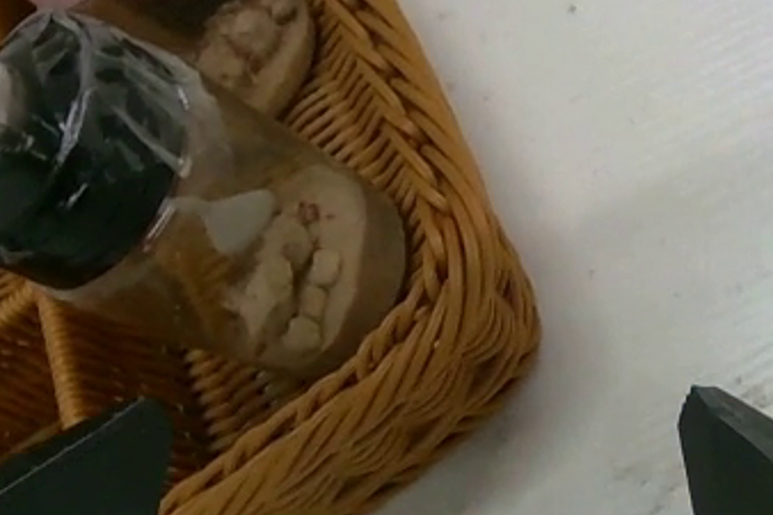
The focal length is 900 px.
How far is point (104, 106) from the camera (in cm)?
17.9
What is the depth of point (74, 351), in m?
0.25
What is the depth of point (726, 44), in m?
0.25
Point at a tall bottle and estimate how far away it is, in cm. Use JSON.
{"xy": [140, 195], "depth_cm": 18.6}
